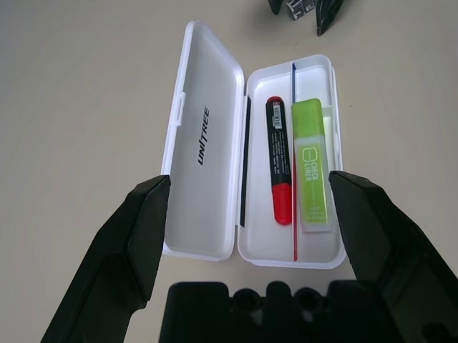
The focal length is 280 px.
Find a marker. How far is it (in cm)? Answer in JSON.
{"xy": [279, 161], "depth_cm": 24.8}
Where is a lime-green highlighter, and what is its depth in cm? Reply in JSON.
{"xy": [310, 164], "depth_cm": 23.1}
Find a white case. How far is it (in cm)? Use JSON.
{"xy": [204, 151], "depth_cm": 23.6}
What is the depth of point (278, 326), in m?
0.06
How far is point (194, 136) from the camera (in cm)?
22.7
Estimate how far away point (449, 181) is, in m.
0.20
